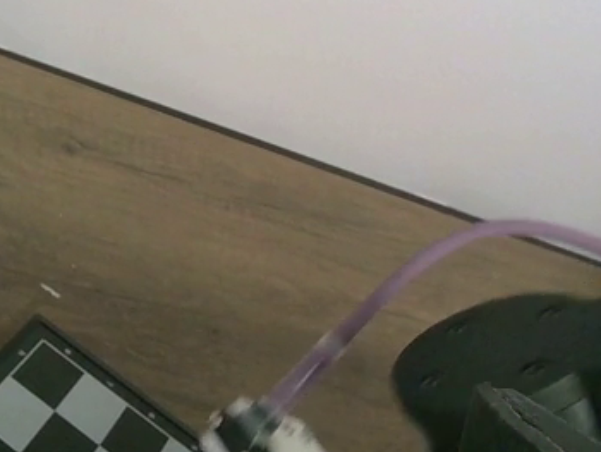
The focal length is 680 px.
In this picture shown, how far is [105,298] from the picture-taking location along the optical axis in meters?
0.457

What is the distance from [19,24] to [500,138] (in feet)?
1.700

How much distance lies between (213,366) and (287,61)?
31.8cm

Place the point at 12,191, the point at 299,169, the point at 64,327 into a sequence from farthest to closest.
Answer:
the point at 299,169 → the point at 12,191 → the point at 64,327

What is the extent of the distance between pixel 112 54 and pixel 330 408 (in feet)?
1.220

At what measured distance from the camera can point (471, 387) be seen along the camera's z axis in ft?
0.557

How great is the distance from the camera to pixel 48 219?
1.553 ft

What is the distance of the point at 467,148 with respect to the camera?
77.4 cm

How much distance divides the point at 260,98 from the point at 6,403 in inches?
16.23

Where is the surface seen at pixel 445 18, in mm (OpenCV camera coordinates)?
(135, -196, 644)

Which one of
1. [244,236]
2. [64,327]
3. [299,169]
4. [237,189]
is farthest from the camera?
[299,169]

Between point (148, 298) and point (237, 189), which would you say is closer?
point (148, 298)

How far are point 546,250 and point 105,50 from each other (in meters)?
0.580

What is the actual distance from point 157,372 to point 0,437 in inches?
4.66

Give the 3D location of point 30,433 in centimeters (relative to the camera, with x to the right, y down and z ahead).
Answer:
(-14.6, 11.2, 35.3)

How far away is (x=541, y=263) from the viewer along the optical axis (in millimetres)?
829

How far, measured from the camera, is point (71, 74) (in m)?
0.622

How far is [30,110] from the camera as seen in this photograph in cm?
53.5

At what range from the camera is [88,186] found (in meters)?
0.516

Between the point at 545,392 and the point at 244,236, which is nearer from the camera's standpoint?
the point at 545,392

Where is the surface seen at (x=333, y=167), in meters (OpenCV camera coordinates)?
(0.036, -0.066, 0.762)

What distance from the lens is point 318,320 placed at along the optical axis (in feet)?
1.835

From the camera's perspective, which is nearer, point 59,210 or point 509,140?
point 59,210
